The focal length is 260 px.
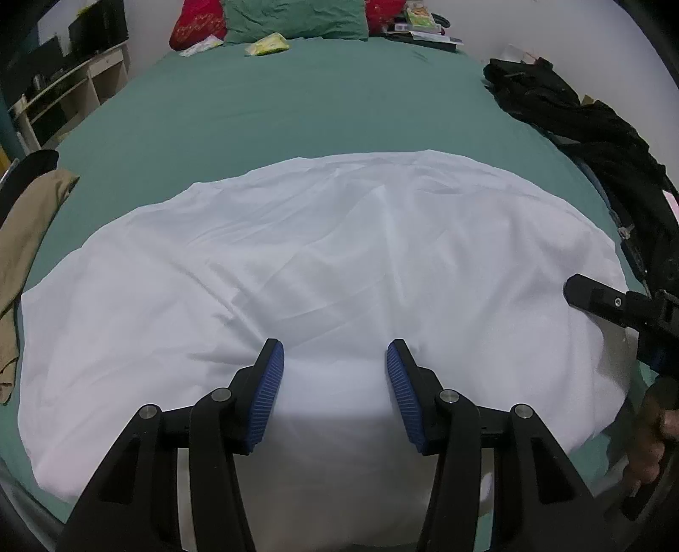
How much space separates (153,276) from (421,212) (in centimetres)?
18.1

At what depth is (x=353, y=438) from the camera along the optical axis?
0.098 metres

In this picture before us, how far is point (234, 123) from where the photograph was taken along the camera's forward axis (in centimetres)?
24.7

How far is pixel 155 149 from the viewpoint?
22.8 centimetres

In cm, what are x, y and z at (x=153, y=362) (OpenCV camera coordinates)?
(-9.7, 4.5, 10.9)

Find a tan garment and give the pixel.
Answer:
(25, 237)

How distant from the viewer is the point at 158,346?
11.4 centimetres

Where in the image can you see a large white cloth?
(339, 254)

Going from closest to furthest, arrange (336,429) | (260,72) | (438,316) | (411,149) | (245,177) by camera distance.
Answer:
(336,429) → (438,316) → (245,177) → (411,149) → (260,72)

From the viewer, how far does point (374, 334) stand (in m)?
0.124

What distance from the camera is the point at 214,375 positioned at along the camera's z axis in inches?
4.31

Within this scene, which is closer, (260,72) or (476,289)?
(476,289)

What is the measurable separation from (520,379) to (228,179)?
0.238 meters

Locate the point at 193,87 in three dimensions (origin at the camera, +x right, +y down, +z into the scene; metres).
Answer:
(-0.283, -0.381, 0.357)

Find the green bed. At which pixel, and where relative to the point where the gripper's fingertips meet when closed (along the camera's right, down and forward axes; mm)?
[296,106], offset (-48, -248, 140)

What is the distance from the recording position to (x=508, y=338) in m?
0.121

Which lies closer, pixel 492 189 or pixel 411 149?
pixel 492 189

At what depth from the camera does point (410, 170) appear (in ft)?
0.631

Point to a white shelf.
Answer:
[63, 98]

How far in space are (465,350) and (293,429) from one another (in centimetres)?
9.1

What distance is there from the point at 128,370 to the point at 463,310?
19.0cm
